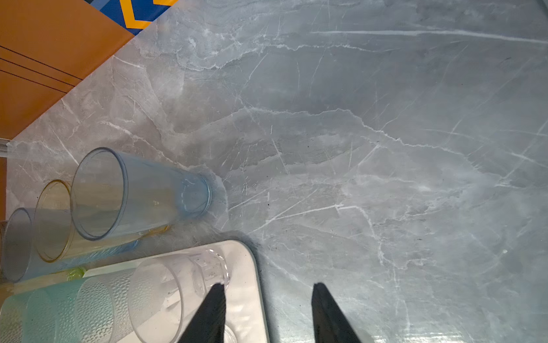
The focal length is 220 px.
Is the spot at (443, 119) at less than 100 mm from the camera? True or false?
False
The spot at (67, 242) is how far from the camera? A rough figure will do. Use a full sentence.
The distance between the camera and the spot at (67, 242) comes out to 224 mm.
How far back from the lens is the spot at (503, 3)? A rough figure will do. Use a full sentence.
The camera sees the spot at (503, 3) at a depth of 210 mm.
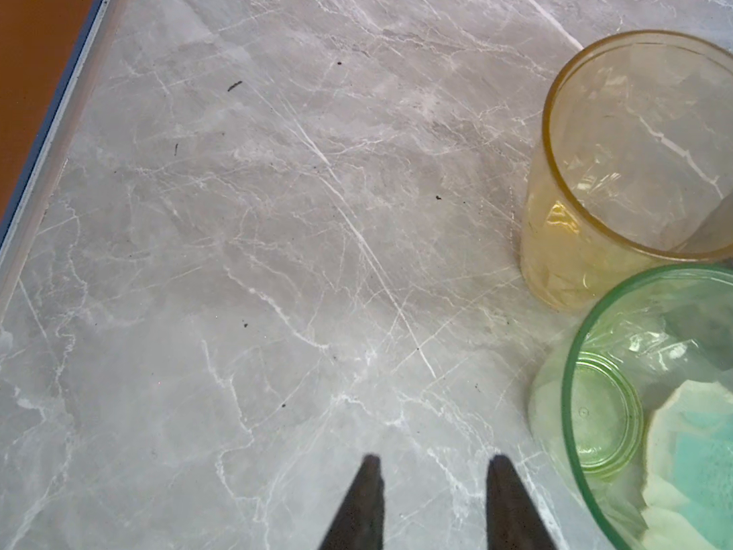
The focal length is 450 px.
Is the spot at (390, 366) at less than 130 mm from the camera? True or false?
False
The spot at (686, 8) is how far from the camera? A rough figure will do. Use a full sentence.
The distance between the camera and the spot at (686, 8) comes out to 293 mm.
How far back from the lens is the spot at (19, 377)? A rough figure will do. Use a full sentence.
The camera sees the spot at (19, 377) at a depth of 314 mm.
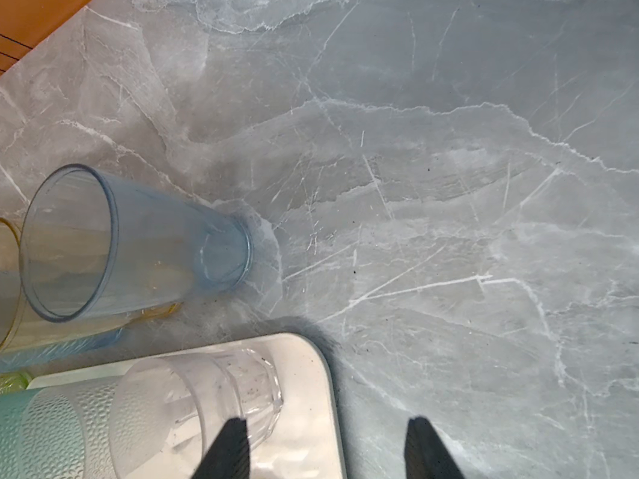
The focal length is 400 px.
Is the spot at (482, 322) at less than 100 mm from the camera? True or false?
False
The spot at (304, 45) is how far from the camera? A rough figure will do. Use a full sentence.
The distance between the camera and the spot at (304, 45) comes out to 332 mm.
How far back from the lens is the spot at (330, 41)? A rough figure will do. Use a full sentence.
The camera sees the spot at (330, 41) at a depth of 320 mm.
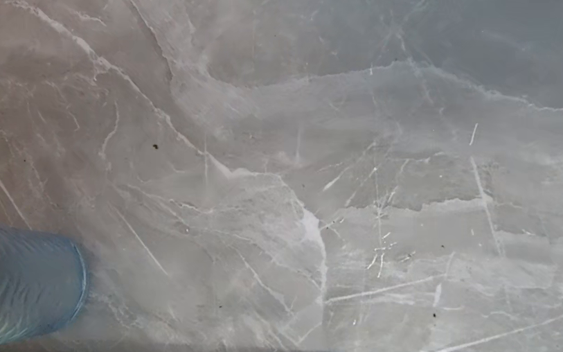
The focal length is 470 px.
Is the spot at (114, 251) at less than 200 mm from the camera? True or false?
False
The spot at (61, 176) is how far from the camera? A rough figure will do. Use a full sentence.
The distance between the camera and the spot at (61, 176) comes out to 385 mm.
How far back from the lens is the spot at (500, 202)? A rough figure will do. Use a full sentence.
The camera sees the spot at (500, 202) at a depth of 233 mm.
